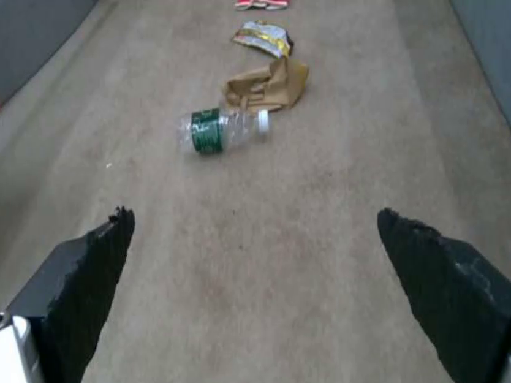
The wrapper: how wide? -> ~3 inches
The wad — depth? -> ~24 inches
Distance of the wad relative to the bottle? -> ~5 inches
